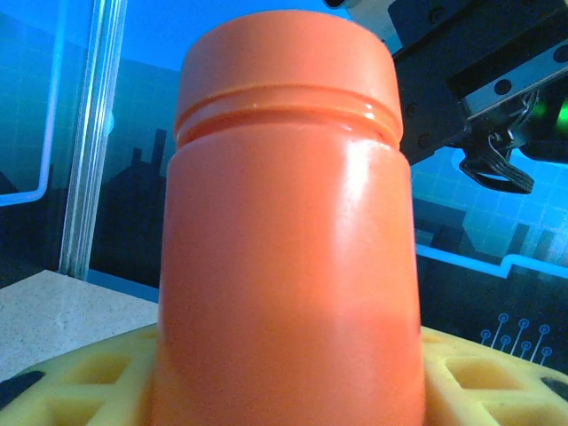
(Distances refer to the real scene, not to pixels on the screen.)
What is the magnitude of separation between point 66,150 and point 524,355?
2.946 feet

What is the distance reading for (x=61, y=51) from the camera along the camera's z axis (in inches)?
21.06

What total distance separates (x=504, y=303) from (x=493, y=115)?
0.59 metres

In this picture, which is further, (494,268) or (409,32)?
(494,268)

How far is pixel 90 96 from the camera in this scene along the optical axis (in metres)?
0.60

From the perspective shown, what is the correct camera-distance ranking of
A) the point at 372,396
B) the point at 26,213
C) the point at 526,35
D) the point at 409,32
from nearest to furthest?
1. the point at 372,396
2. the point at 526,35
3. the point at 409,32
4. the point at 26,213

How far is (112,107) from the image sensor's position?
2.071ft

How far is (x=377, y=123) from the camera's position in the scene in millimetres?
61

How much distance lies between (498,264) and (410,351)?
653 mm

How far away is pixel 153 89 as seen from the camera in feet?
2.03

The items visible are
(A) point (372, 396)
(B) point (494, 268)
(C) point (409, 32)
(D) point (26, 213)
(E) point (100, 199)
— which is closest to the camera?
(A) point (372, 396)

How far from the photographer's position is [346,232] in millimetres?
52

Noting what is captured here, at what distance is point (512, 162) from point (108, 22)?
725mm

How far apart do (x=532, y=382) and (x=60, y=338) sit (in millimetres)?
559

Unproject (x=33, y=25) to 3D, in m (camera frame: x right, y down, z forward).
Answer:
(-0.352, -0.263, 0.480)

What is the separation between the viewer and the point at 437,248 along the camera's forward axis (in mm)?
607

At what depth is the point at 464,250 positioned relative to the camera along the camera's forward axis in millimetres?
603

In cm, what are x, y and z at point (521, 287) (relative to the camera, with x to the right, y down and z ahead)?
(41.9, 13.3, 60.3)

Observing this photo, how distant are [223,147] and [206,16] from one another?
636 millimetres

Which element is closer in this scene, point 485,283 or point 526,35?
point 526,35

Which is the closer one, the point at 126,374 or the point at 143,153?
the point at 126,374

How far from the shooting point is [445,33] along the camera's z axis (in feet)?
0.46

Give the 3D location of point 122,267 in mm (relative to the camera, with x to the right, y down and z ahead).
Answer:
(-322, 110, 688)
